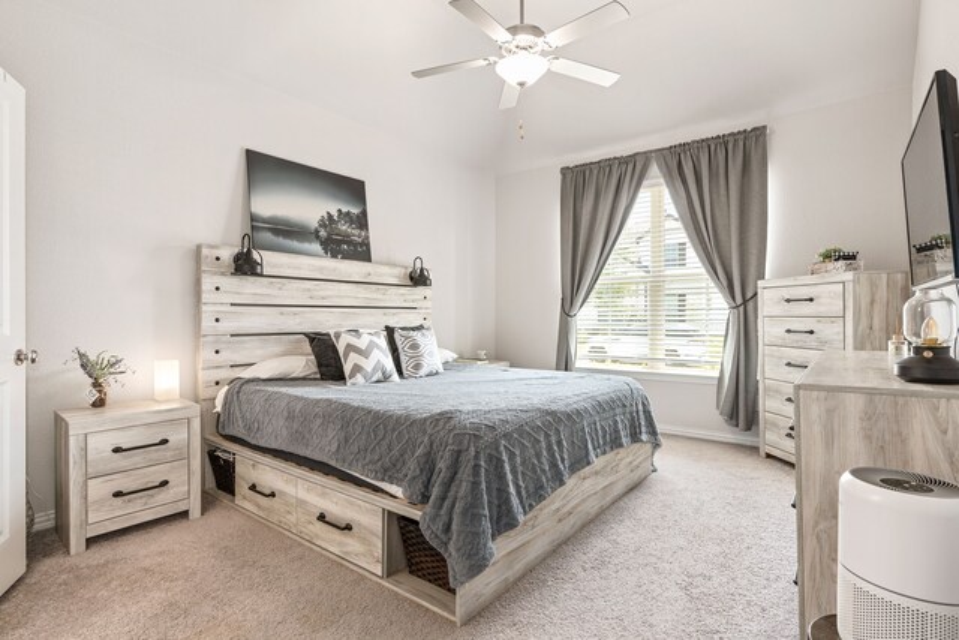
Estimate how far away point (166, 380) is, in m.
2.791
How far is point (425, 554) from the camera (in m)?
1.964
